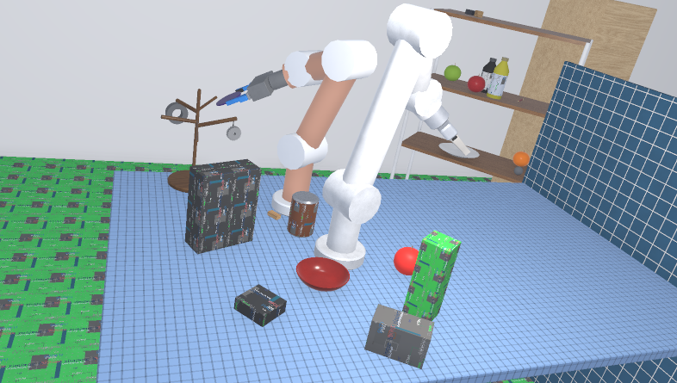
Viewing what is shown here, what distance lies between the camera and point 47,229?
2464mm

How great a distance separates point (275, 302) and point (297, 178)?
0.488 m

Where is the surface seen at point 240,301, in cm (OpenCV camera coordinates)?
(-20.4, 22.9, 109.0)

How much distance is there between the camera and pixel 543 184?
82.00 inches

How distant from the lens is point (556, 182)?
2016 millimetres

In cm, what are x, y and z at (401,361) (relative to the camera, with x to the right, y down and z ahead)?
(12.7, 34.2, 105.2)

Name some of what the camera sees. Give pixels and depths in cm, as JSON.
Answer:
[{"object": "bowl", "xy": [322, 274], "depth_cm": 128.5}, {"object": "box", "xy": [400, 336], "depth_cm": 103.2}, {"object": "can", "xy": [302, 213], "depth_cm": 140.2}]

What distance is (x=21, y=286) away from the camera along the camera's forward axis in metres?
2.073

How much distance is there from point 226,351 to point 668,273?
135.4 centimetres

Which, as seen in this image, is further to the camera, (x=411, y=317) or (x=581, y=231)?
(x=581, y=231)

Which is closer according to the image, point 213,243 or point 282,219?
point 213,243

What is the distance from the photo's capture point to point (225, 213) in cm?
127.3

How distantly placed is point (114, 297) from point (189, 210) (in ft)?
0.910

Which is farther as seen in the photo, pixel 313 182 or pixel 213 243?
pixel 313 182

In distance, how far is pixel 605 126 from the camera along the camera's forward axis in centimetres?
181.4

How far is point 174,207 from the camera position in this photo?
4.788ft

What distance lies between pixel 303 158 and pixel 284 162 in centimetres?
7.2

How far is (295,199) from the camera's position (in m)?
1.399
